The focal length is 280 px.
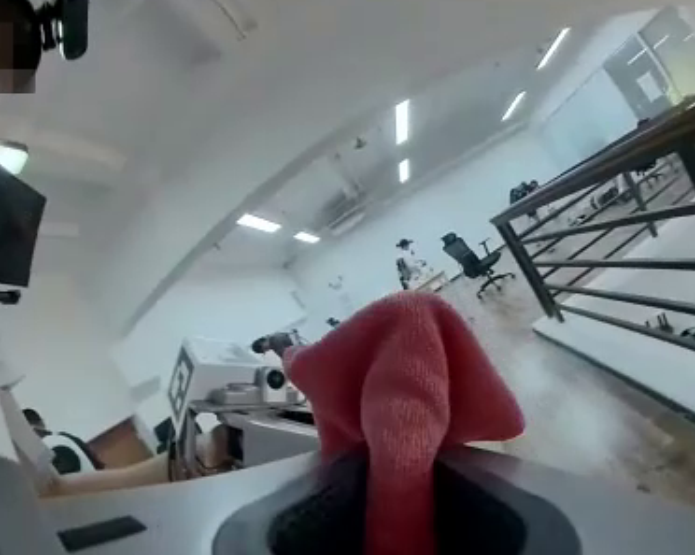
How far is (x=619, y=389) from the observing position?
34.38 inches

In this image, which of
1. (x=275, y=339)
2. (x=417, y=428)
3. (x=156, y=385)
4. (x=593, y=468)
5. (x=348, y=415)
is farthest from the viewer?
(x=275, y=339)

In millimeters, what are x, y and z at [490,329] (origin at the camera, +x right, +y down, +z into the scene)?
(1492, 545, 2673)

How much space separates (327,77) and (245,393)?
234.7cm

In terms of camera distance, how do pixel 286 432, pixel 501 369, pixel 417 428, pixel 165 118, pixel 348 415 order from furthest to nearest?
pixel 165 118, pixel 501 369, pixel 286 432, pixel 348 415, pixel 417 428

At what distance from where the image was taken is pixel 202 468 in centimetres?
18.6

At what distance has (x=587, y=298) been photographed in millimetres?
1635

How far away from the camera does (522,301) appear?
272.8 centimetres

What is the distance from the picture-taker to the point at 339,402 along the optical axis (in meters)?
0.101

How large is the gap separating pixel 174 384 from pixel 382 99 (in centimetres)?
217.7

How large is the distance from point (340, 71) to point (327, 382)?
7.906 ft

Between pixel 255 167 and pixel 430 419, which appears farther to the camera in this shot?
pixel 255 167

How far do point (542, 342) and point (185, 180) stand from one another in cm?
309.1

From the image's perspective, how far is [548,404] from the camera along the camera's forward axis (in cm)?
117.1

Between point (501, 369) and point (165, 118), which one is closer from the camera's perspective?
point (501, 369)

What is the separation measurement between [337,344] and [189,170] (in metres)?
2.631

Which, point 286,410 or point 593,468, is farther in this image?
point 593,468

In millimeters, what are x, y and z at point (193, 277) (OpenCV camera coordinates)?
(-2447, -26, 4354)

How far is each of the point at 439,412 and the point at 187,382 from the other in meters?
0.207

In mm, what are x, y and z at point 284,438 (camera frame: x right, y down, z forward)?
(-41, 97, 159)

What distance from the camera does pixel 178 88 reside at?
83.80 inches

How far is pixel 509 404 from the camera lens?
0.290 feet

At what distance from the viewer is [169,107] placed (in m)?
2.168
